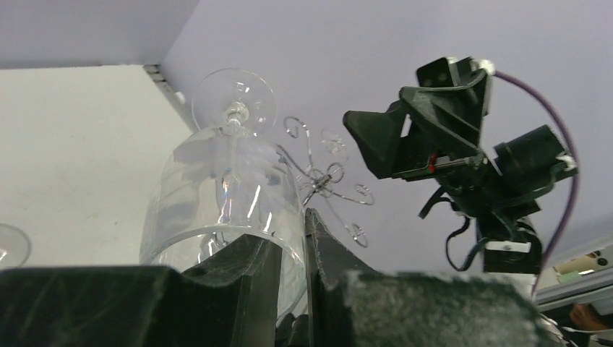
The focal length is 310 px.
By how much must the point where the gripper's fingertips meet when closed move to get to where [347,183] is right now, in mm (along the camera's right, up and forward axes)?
(116, 2, 666)

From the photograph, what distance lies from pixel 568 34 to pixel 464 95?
0.490 m

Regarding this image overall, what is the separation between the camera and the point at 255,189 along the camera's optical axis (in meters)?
0.124

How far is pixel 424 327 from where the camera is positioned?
30 millimetres

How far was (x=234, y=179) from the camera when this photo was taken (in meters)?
0.124

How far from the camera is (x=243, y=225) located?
109 millimetres

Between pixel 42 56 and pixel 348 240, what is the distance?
2.671 ft

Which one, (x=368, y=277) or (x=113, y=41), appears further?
(x=113, y=41)

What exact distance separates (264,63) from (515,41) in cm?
54.3

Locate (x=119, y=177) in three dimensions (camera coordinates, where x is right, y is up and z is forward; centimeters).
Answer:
(-37.7, 0.0, 63.2)

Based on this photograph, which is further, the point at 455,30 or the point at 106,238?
the point at 455,30

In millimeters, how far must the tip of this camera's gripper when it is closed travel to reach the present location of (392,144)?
184

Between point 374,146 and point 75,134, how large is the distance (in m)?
0.617

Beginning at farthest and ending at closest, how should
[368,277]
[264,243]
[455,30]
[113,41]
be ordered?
[113,41] → [455,30] → [264,243] → [368,277]

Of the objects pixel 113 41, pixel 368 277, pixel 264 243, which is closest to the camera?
pixel 368 277

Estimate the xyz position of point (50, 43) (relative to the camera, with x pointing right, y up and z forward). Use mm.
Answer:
(-502, 265, 610)

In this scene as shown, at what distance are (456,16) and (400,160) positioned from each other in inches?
18.90

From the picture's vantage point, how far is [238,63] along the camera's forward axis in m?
0.817

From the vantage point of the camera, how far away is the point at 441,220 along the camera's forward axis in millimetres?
751

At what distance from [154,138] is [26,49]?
0.903ft

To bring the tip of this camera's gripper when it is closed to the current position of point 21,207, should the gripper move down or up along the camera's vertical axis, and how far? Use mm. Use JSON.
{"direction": "down", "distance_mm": 30}

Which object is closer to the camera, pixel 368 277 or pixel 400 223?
pixel 368 277

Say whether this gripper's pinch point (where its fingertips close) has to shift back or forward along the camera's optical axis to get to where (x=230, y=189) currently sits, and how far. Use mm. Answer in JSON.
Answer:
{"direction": "back", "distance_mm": 31}

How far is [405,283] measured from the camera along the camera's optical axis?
0.032 meters

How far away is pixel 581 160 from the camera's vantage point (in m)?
0.627

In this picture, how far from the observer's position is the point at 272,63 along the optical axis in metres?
0.782

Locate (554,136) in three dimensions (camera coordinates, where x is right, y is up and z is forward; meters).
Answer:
(0.239, 0.039, 0.296)
